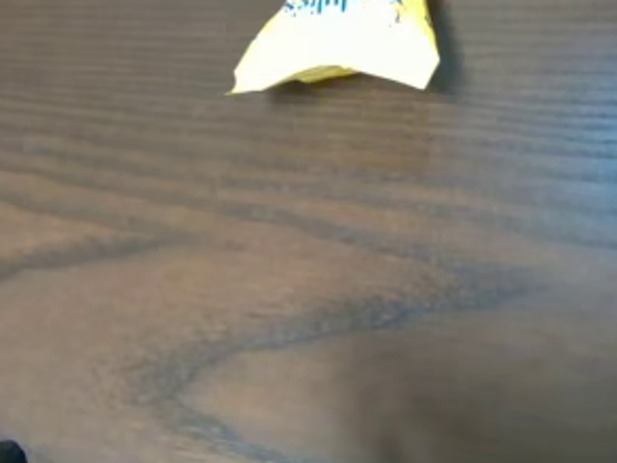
<question>Could you estimate how far the surface at x=370, y=337 is from the camera, in inches?</question>
<answer>I'd estimate 7.5 inches.</answer>
<question>Find the distance between the surface at x=487, y=360 and the camera. [inches]</question>
<answer>7.0 inches or so.</answer>
<question>4.3 inches — is the surface at x=383, y=165 closer than that to the camera? Answer yes or no.</question>
<answer>no</answer>
<question>Looking at this photo, what's the depth of the surface at x=45, y=383, in inches?</question>
<answer>About 8.4 inches from the camera.</answer>
<question>Distance between the surface at x=383, y=165 and the surface at x=45, y=383 please
[inches]</question>
<answer>Best guess: 4.8 inches.</answer>
<question>farther from camera: the surface at x=216, y=265 than the surface at x=64, y=180? Answer yes or no.</question>
<answer>no</answer>
<question>Tell me the distance from the camera to the surface at x=449, y=81. [inches]</question>
<answer>8.6 inches or so.</answer>
